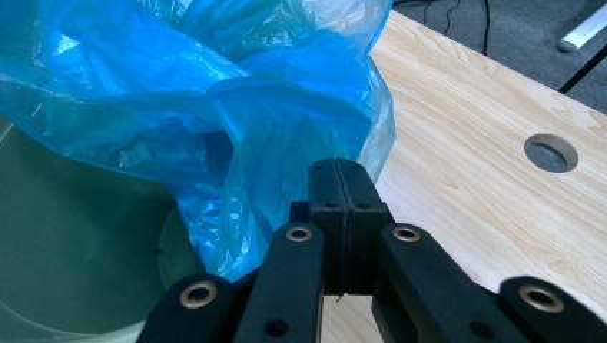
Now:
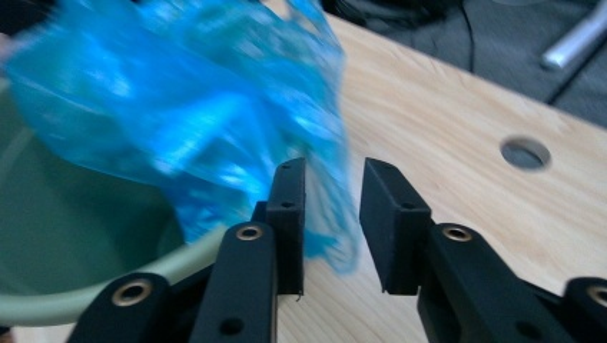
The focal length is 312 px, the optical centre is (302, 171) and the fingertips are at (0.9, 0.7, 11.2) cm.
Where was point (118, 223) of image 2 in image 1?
[112, 217]
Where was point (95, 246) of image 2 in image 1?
[87, 244]
